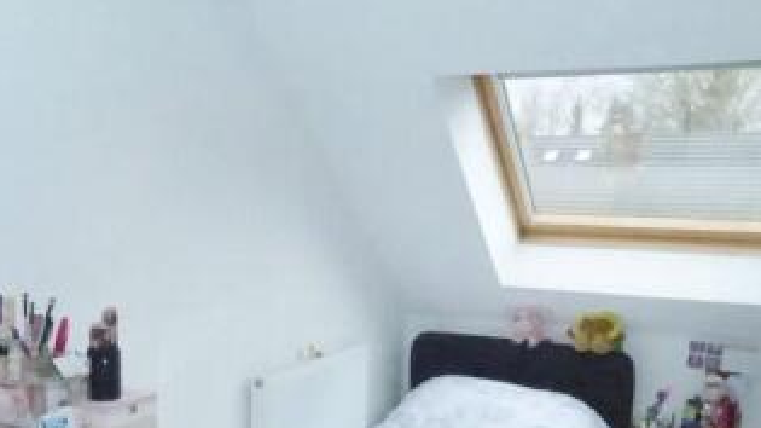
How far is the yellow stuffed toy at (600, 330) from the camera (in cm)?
345.9
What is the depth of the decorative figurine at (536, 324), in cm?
360.3
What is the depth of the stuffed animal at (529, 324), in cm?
360.3
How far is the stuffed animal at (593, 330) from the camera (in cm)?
345.9
